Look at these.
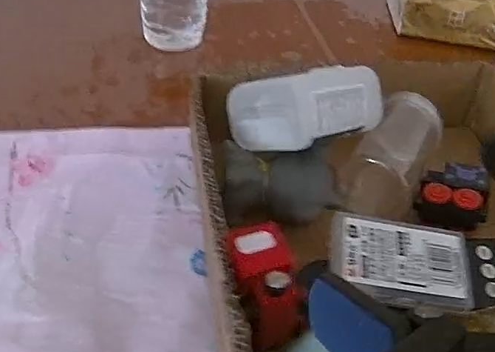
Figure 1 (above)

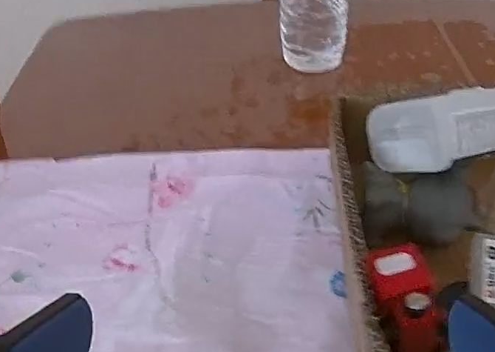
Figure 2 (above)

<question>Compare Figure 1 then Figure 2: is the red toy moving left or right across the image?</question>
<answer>right</answer>
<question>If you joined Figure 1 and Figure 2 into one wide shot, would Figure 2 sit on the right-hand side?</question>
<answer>no</answer>
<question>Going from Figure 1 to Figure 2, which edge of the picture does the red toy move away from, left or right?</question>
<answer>left</answer>
